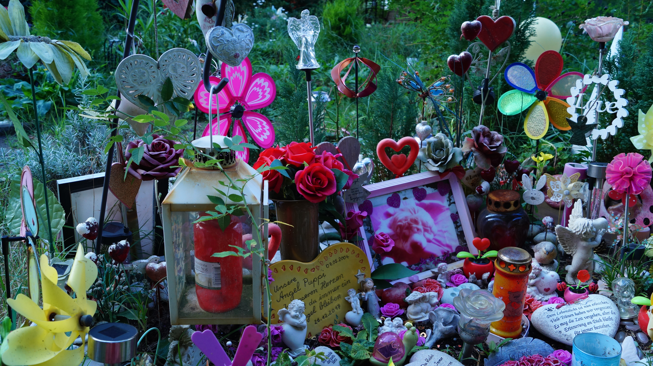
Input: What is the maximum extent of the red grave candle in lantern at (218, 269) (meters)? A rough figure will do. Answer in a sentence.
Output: The overall length of the red grave candle in lantern at (218, 269) works out to 0.14 meters.
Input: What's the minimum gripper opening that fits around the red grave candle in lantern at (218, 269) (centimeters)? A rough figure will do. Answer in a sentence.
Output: The width of the red grave candle in lantern at (218, 269) is 7 centimeters.
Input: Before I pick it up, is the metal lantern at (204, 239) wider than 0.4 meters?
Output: no
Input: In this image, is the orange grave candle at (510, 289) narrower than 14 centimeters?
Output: yes
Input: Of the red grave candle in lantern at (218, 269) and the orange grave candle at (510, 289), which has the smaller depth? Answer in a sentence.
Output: Of the orange grave candle at (510, 289) and the red grave candle in lantern at (218, 269), the one nearer the lens is the red grave candle in lantern.
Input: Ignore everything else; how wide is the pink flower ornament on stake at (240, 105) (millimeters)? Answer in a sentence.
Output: The estimated width of the pink flower ornament on stake at (240, 105) is 152 millimeters.
